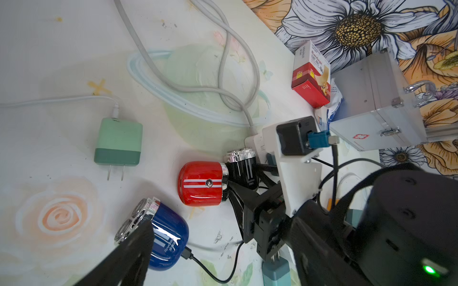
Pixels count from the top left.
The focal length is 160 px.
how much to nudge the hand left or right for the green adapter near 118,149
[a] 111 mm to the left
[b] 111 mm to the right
a
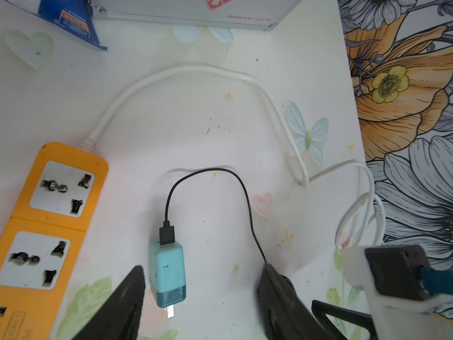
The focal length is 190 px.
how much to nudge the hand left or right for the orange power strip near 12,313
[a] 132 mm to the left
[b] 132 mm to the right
a
